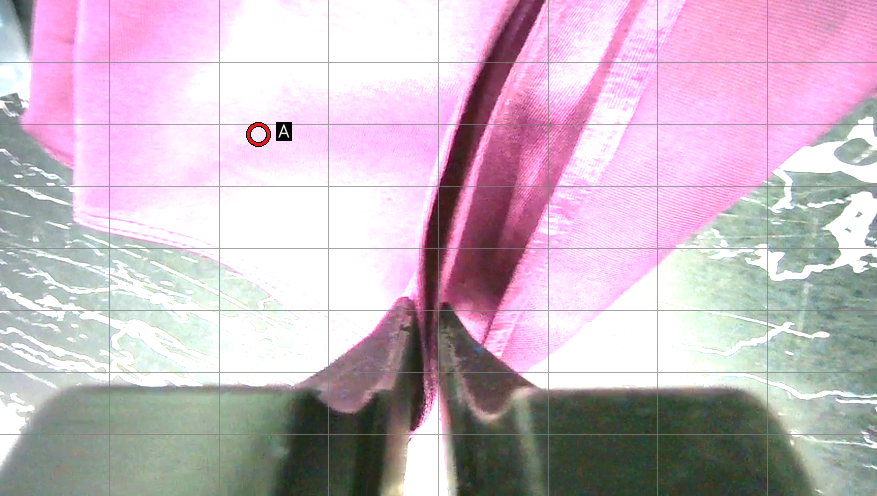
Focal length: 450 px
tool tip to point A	75 millimeters.
